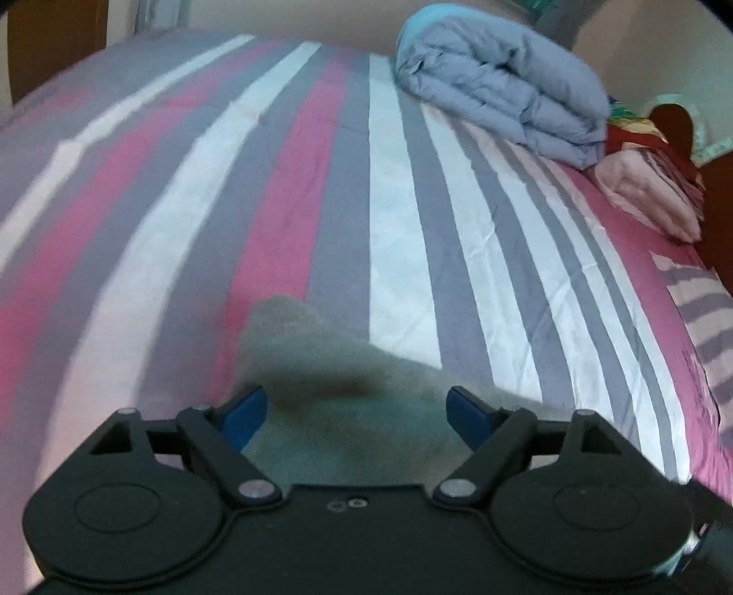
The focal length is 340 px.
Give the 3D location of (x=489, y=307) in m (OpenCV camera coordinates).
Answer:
(0.125, -0.002, 0.306)

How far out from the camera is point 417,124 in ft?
1.705

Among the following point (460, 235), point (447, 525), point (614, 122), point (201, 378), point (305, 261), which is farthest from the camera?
point (614, 122)

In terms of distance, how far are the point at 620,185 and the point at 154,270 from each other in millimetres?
985

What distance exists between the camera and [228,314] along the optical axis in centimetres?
23.2

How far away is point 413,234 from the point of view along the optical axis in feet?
1.098

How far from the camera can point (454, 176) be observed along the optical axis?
0.437 metres

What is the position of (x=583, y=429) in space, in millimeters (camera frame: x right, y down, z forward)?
(64, 34, 76)

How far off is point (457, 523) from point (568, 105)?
2.831 feet

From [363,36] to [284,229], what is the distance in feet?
4.503

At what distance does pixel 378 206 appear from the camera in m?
0.346

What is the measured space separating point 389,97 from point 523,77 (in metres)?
0.317

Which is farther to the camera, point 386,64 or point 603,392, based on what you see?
point 386,64

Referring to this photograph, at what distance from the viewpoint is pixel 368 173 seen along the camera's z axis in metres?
0.378

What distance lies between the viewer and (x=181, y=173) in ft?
1.000

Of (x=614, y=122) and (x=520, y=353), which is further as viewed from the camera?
(x=614, y=122)

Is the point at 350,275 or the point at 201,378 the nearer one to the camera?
the point at 201,378

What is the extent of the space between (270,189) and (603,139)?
83.1cm

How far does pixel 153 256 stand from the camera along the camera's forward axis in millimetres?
243

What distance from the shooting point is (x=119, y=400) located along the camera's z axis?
17.0 cm

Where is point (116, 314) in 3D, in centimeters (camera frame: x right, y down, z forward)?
(-17.7, 0.3, 20.4)

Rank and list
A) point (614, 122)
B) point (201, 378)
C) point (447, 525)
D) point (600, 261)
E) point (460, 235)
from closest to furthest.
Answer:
point (447, 525) < point (201, 378) < point (460, 235) < point (600, 261) < point (614, 122)

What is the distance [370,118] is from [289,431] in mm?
487
